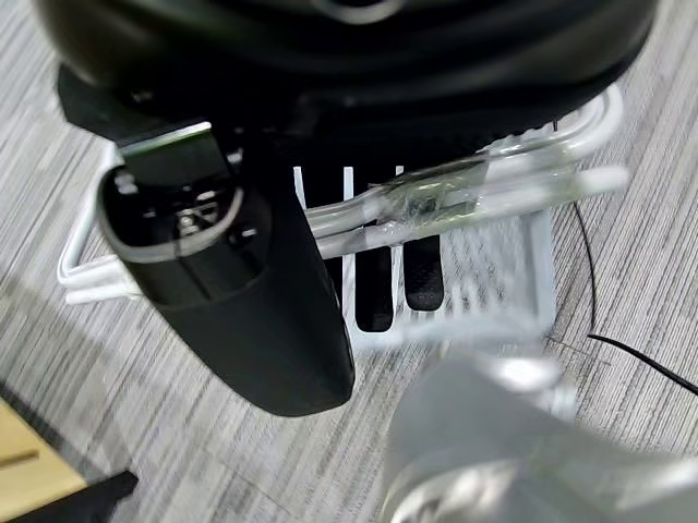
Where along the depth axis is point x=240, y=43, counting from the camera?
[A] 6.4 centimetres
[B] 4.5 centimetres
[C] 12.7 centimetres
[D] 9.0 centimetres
B
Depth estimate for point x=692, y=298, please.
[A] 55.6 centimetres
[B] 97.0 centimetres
A
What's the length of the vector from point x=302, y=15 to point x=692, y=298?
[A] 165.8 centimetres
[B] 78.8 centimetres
B
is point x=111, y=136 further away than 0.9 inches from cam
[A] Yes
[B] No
A
